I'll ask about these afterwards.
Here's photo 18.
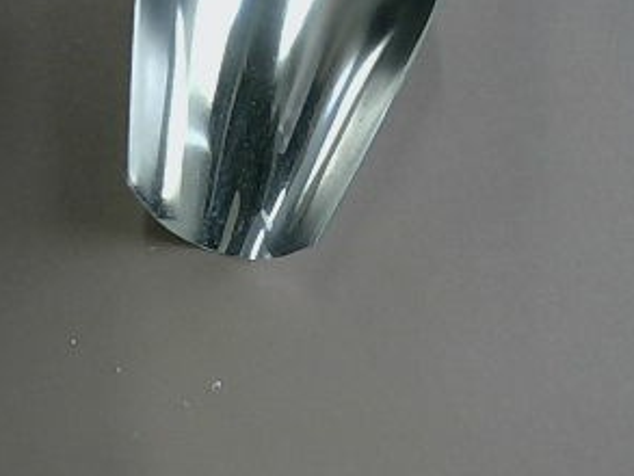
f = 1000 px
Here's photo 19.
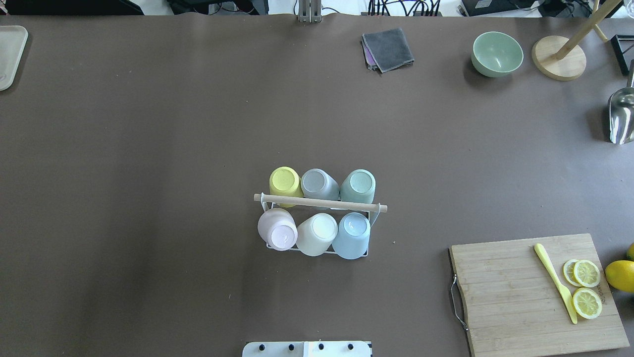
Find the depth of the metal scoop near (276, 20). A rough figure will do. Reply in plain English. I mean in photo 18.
339 mm from the camera.

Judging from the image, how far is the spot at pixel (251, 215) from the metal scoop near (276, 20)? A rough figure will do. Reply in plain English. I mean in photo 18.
Estimated: 65 mm.

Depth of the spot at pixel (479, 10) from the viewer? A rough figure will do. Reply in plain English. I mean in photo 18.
Around 365 mm.

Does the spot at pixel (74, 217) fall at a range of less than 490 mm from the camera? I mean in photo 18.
Yep

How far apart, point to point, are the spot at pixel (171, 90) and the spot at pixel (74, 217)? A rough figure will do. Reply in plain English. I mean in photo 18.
approx 60 mm

